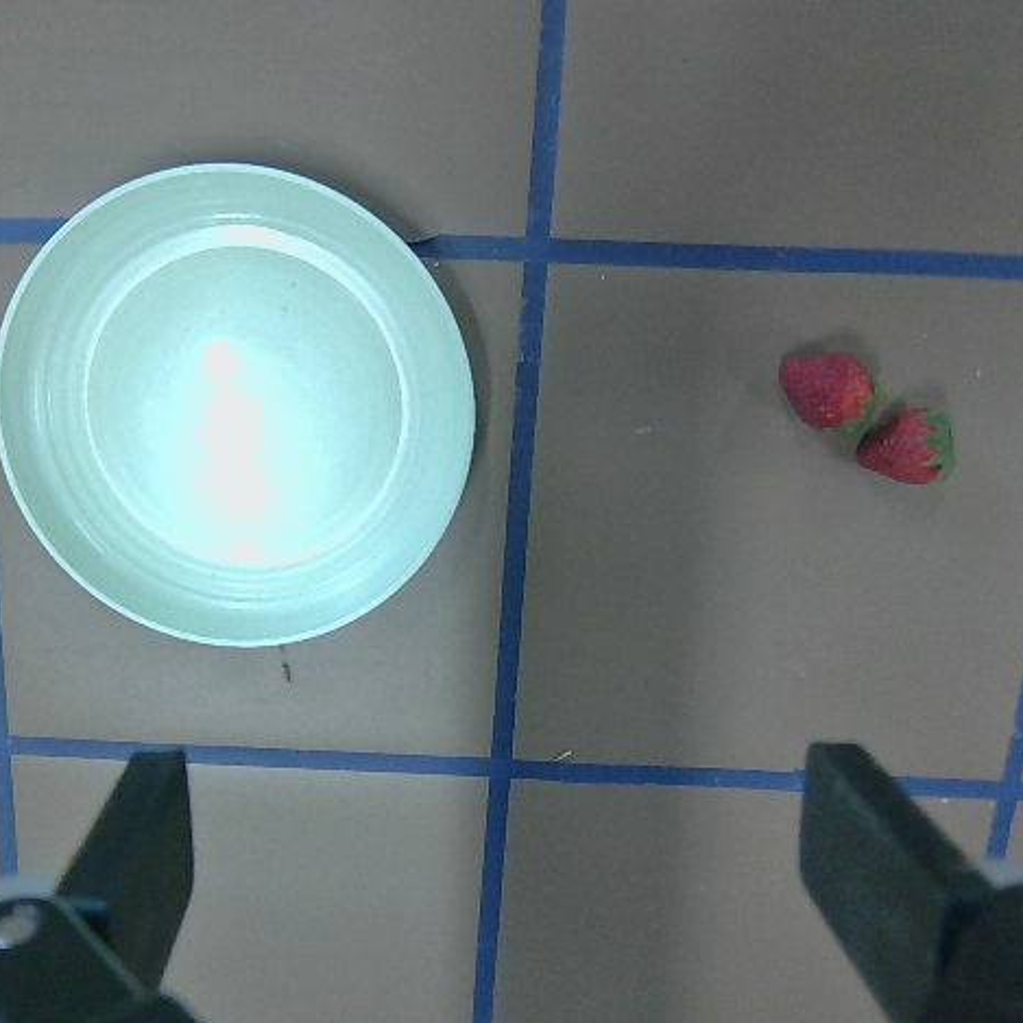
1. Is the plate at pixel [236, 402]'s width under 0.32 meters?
Yes
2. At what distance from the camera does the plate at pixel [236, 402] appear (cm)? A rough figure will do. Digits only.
43
